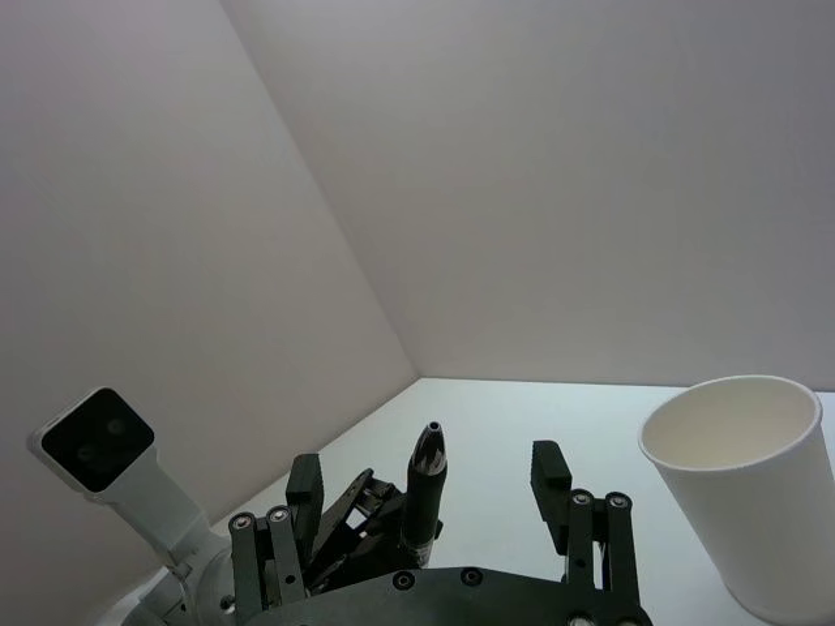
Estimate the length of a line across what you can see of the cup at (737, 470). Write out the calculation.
Physical size ≈ 12.7 cm
Opposite edges: (737, 376), (737, 599)
Apparent size = 599 - 376 = 223 px
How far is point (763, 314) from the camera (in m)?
0.433
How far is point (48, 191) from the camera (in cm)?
72.5
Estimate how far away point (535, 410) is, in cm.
64.2
